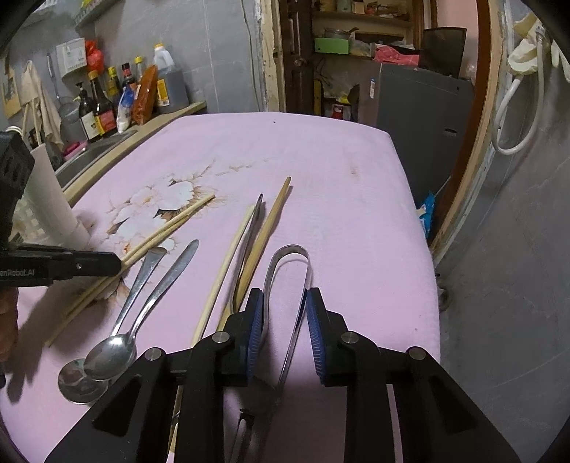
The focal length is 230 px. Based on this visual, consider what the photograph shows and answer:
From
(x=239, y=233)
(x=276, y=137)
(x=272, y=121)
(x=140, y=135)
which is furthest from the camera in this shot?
(x=140, y=135)

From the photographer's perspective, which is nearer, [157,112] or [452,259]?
[157,112]

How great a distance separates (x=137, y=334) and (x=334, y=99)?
1883 mm

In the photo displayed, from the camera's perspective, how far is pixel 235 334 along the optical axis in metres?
0.081

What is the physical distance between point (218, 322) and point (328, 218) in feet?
0.389

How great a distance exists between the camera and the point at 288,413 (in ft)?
0.283

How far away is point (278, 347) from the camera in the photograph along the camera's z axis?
11.5 centimetres

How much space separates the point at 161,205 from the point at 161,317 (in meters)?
0.128

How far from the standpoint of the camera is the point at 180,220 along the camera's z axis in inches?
7.80

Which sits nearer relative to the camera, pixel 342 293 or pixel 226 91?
pixel 342 293

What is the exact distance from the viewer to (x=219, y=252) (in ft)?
0.549

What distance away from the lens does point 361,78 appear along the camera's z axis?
99.4cm

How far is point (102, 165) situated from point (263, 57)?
0.507 meters

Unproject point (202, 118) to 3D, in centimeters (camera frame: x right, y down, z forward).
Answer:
(-17.6, -24.4, 41.6)

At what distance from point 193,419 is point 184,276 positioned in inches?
4.94

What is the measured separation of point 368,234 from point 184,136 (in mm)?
355

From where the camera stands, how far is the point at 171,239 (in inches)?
7.13

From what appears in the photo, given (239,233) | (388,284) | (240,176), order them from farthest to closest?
1. (240,176)
2. (239,233)
3. (388,284)

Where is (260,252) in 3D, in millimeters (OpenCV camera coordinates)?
(-17, 15, 160)

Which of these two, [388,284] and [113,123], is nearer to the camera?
[388,284]

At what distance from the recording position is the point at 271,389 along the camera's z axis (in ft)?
0.316

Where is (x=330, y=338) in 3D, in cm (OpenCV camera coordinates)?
(1.7, 4.0, 7.7)

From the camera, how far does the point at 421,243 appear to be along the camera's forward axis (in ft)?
0.520
